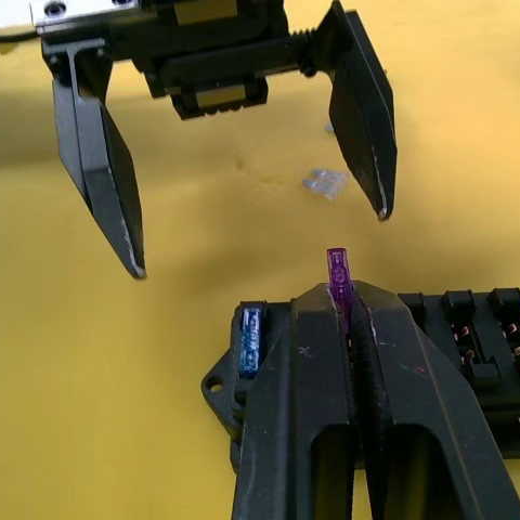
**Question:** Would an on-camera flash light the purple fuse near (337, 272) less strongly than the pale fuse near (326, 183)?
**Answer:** No.

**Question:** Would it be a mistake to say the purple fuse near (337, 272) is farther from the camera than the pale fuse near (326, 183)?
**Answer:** Yes.

